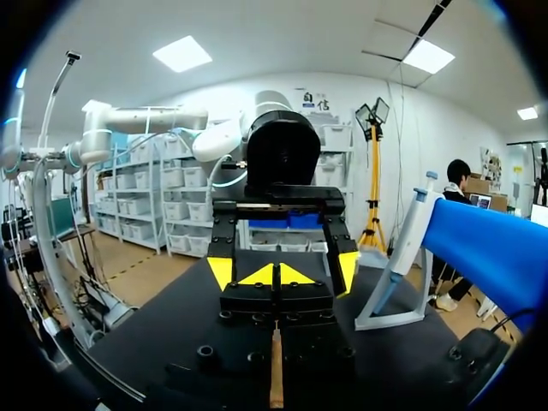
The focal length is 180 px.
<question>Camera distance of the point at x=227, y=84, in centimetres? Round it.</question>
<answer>230 centimetres</answer>
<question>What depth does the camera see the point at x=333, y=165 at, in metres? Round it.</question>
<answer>1.66 metres</answer>
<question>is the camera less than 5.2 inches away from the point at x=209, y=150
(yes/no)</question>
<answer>No</answer>
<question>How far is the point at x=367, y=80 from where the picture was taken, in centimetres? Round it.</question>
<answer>202 centimetres</answer>
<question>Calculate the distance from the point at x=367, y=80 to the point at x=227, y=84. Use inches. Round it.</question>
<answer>84 inches</answer>
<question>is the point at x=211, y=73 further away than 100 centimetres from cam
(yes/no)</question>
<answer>Yes</answer>
